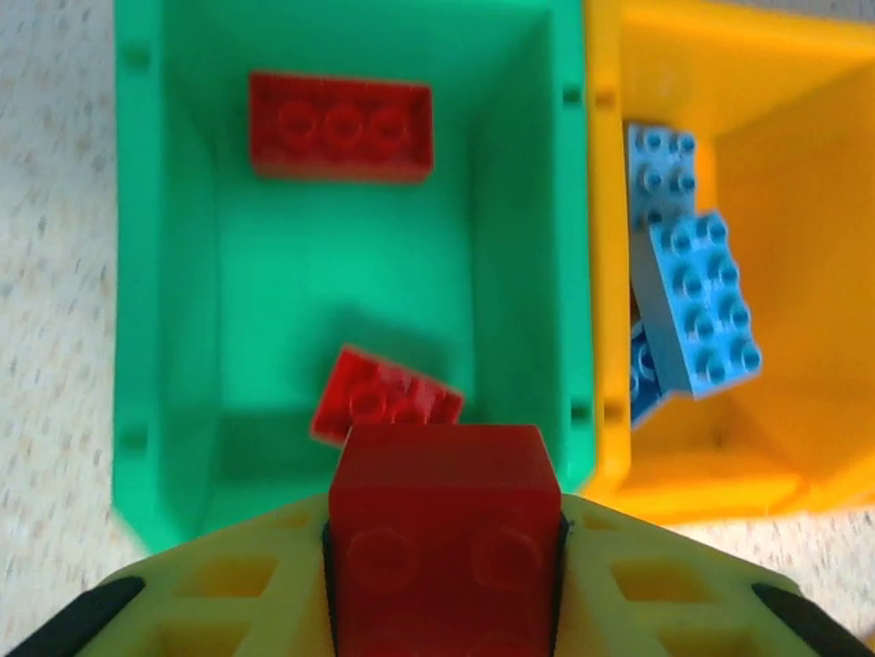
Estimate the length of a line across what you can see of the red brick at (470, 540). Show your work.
Real span ≈ 3.4 cm
Edge pixels: (327, 540), (563, 540)
Apparent span = 563 - 327 = 236 px
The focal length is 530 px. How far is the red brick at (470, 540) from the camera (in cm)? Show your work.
Depth = focal length * real span / apparent span = 530 * 3.4 / 236 = 7.6 cm
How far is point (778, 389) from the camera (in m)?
0.223
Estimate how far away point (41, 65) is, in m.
0.187
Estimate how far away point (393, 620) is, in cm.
7.6
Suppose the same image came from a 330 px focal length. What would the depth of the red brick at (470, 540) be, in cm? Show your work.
Depth = focal length * real span / apparent span = 330 * 3.4 / 236 = 4.8 cm
